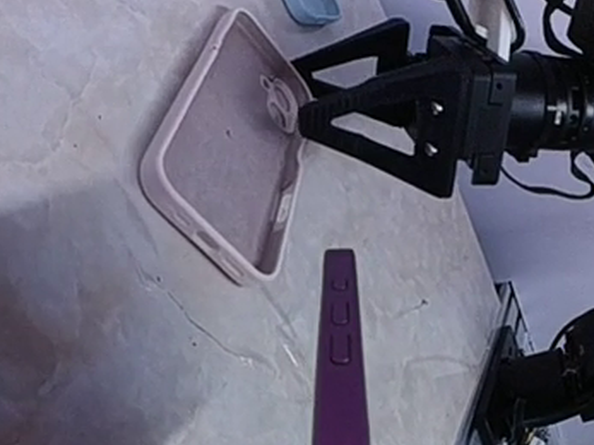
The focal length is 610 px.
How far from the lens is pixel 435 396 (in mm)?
400

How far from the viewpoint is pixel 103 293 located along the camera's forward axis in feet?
0.615

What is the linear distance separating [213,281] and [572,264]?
0.570m

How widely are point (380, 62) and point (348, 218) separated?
0.323 ft

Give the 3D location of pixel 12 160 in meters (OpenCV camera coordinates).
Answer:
(-0.087, -0.021, 0.173)

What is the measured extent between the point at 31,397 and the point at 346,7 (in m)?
0.454

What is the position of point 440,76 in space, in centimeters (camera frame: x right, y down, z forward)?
(6.2, -6.5, 25.7)

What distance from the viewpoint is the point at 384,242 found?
0.405 metres

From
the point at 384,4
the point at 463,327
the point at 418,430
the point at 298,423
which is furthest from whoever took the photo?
the point at 384,4

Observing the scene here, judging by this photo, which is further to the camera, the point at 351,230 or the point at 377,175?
the point at 377,175

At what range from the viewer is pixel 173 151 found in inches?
9.61

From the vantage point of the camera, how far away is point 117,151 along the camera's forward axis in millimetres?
215

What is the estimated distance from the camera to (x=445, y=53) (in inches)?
11.77

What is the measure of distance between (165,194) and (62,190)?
0.050 metres

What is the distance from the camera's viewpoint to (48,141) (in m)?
0.188

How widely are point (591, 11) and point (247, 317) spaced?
23.6cm

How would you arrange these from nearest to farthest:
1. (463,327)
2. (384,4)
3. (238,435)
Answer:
(238,435)
(463,327)
(384,4)

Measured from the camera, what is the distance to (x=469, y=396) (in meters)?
0.464

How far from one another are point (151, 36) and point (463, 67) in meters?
0.137

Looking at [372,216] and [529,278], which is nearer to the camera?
[372,216]

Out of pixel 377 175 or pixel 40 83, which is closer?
pixel 40 83

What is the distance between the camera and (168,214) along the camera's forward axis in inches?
8.96

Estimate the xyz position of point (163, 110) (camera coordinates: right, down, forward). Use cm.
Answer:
(-5.6, -4.7, 24.6)
